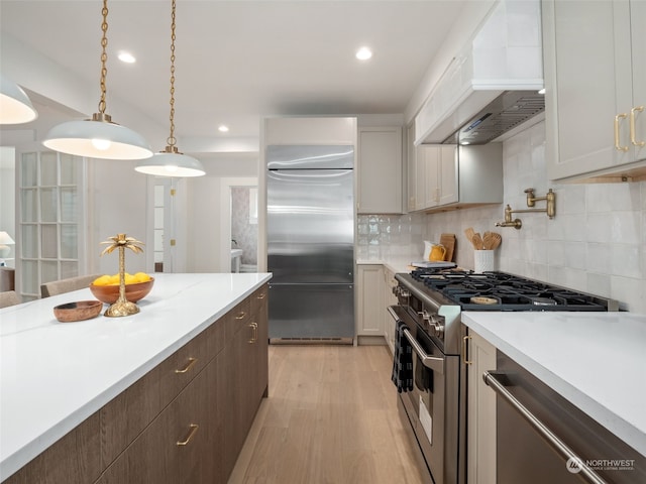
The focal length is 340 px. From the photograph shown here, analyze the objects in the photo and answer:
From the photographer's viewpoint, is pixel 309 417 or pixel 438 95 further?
pixel 309 417

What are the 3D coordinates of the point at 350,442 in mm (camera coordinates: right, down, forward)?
(158, 1141, 1960)

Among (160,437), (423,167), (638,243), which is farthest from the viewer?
(423,167)

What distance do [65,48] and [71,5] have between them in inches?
26.2

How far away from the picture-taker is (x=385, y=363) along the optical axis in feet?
10.4

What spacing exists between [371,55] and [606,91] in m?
2.12

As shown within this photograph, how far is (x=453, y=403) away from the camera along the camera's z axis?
129 centimetres

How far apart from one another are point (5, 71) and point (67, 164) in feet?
3.56

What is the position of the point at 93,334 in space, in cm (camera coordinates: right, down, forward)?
(-67, 27, 101)

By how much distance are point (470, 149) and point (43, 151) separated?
160 inches

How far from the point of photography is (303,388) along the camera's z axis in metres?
2.63

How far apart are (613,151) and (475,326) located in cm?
65

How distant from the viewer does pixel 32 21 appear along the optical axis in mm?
2395

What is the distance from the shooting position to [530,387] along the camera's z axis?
2.84ft

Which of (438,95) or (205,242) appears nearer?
(438,95)

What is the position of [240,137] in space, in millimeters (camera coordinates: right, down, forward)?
(-1241, -1576, 5191)

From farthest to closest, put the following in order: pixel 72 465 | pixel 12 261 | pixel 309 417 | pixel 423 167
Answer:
pixel 12 261, pixel 423 167, pixel 309 417, pixel 72 465

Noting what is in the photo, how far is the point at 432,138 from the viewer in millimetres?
2111

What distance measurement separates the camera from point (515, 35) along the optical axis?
1.36 meters

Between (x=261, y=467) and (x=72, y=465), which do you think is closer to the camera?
(x=72, y=465)

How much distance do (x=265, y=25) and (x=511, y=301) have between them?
91.8 inches

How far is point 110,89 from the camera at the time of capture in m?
3.47

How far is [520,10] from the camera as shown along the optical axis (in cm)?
138
